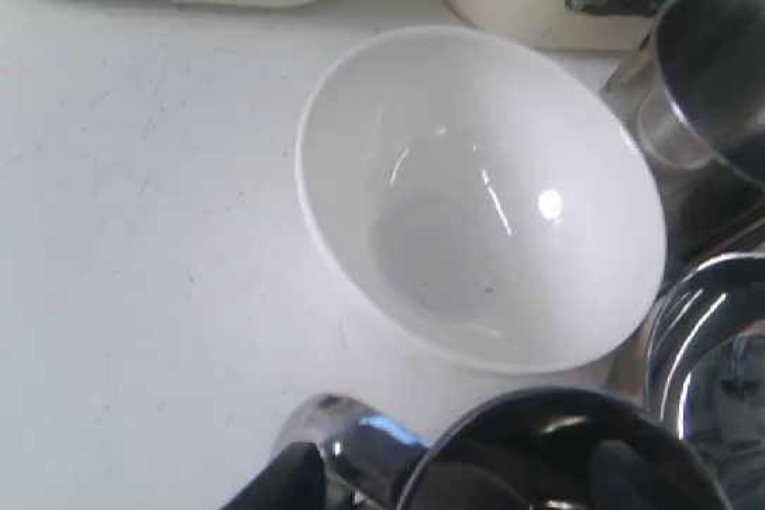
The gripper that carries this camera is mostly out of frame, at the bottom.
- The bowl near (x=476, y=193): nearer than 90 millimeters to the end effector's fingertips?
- no
